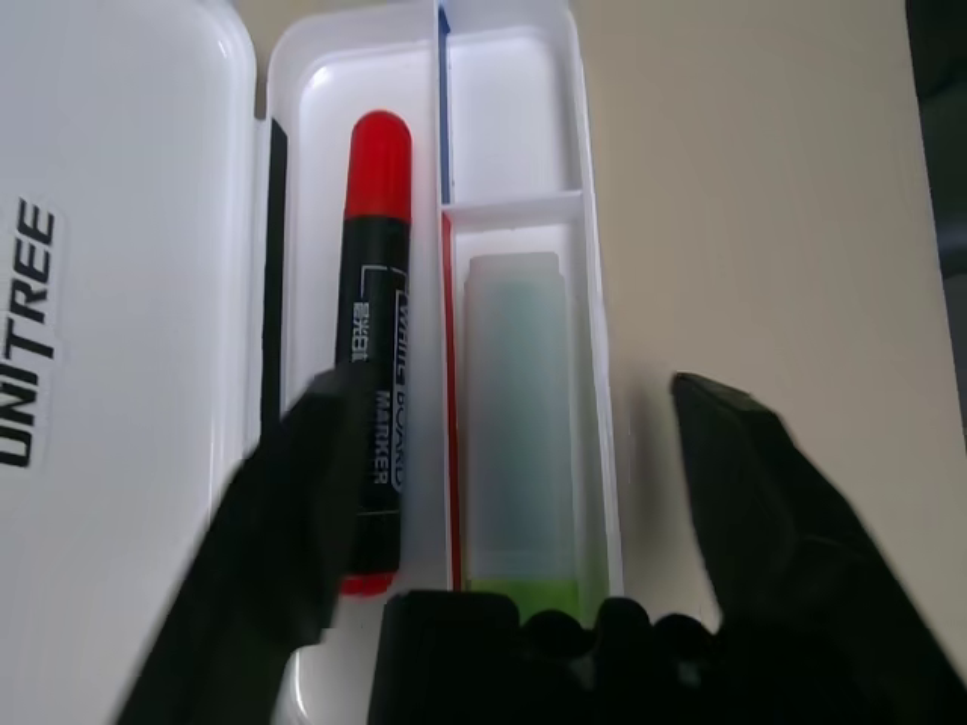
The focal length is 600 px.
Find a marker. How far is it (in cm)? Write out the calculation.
Position in the image: (373, 268)
Edge pixels: (366, 594), (377, 112)
Size in pixels = sqrt((377 - 366)^2 + (594 - 112)^2) = 482 px
Real size ≈ 12.4 cm
Depth = focal length * real size / size in pixels = 600 * 12.4 / 482 = 15.4 cm
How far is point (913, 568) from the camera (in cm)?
13.1
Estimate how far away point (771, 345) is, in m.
0.145
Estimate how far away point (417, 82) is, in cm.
17.2
